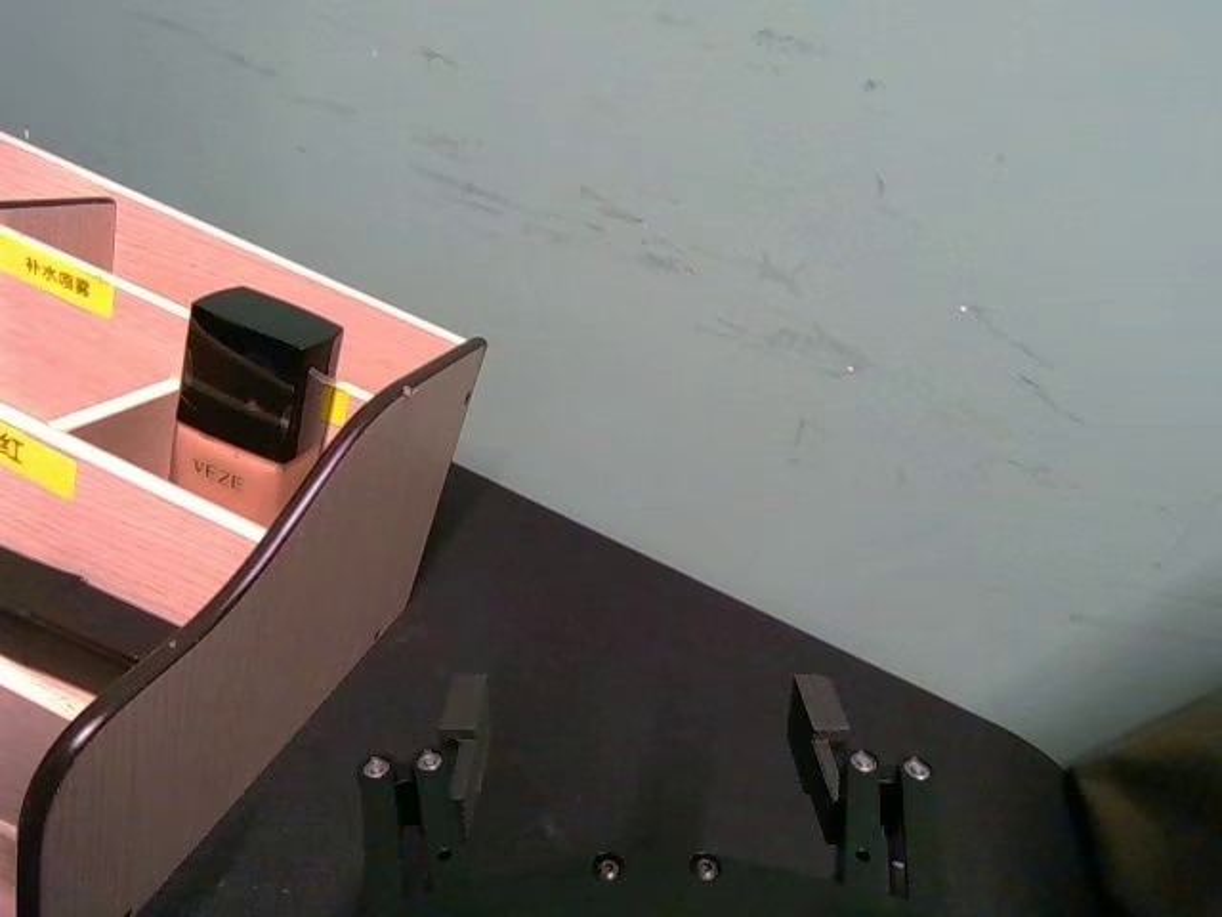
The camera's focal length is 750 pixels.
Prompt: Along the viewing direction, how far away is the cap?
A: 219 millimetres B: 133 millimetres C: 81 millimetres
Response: A

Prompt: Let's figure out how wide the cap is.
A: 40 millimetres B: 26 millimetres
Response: A

